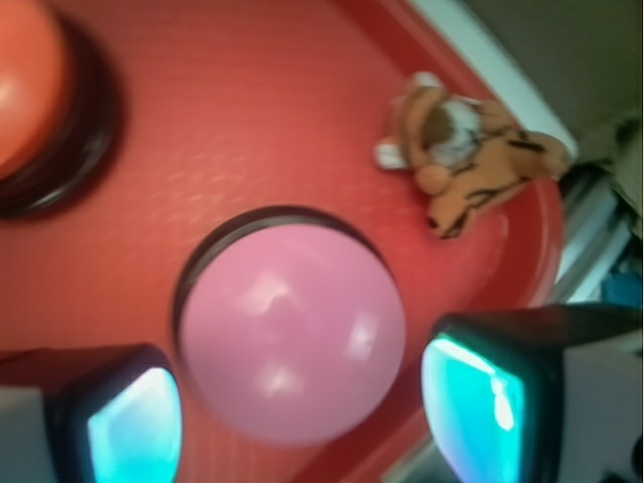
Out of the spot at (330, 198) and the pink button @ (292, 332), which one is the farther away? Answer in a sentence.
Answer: Measured from the camera, the farther of the spot at (330, 198) and the pink button @ (292, 332) is the spot at (330, 198).
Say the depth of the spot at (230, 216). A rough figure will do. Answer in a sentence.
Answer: Looking through the camera, the spot at (230, 216) is about 134 mm away.
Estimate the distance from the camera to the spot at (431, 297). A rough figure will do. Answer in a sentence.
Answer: In this image, the depth of the spot at (431, 297) is roughly 147 mm.
